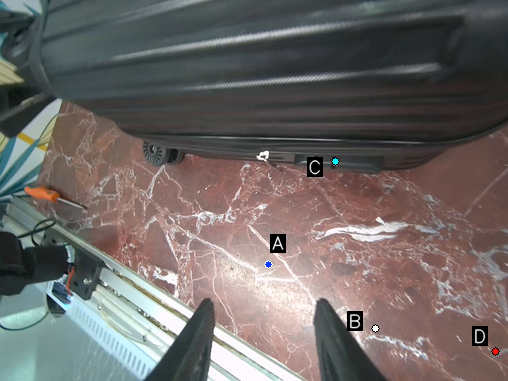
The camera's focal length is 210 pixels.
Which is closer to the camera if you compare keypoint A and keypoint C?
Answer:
keypoint C
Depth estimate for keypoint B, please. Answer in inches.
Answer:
9.3 inches
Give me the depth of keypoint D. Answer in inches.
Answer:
7.7 inches
